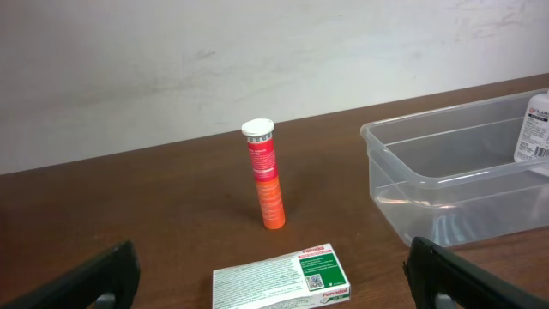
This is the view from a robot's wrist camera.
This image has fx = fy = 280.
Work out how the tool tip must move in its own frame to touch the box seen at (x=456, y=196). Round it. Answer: right: 16 centimetres / down: 7 centimetres / forward: 13 centimetres
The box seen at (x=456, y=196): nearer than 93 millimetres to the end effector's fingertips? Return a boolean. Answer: false
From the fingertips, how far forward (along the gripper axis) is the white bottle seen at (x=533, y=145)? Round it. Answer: about 26 centimetres
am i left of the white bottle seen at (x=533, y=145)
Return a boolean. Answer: true
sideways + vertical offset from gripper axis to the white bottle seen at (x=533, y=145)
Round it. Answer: right: 33 centimetres / down: 7 centimetres
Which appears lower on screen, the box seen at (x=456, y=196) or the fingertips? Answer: the fingertips
